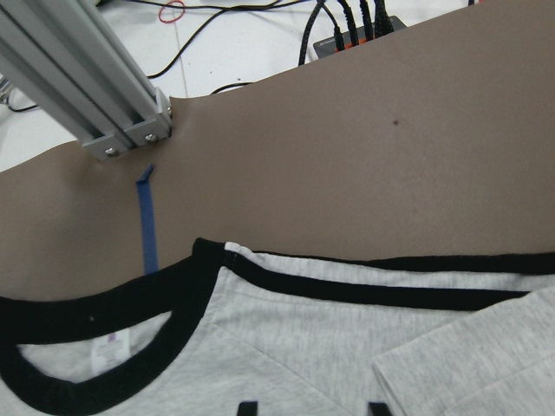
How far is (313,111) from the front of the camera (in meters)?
0.29

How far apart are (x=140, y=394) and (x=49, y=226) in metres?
0.15

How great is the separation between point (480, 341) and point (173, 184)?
0.22 m

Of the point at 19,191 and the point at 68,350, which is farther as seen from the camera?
the point at 19,191

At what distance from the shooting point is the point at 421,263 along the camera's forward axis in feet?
0.75

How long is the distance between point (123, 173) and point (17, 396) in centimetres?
16.2

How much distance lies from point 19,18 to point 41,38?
0.01 metres

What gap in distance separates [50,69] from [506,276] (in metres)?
0.28

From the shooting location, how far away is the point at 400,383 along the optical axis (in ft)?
0.67

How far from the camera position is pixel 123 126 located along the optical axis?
289 millimetres

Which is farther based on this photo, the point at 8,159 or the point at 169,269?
the point at 8,159

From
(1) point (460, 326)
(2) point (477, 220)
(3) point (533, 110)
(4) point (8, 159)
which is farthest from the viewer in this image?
(4) point (8, 159)

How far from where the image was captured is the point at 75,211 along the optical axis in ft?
1.00

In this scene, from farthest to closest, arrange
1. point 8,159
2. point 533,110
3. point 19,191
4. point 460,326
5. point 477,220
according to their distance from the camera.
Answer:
point 8,159
point 19,191
point 533,110
point 477,220
point 460,326

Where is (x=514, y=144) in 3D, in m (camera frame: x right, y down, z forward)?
(0.145, -0.038, 0.246)

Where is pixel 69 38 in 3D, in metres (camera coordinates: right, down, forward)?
(-0.119, -0.096, 0.228)

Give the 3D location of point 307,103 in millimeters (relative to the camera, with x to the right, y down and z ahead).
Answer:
(21, -76, 297)

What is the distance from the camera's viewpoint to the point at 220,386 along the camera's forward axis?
8.84 inches

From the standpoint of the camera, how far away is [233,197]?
0.28 metres

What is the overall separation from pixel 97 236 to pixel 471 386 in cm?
25.3

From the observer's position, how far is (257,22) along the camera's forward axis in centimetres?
49.9

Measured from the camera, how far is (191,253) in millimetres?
266

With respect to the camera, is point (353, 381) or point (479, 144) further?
point (479, 144)
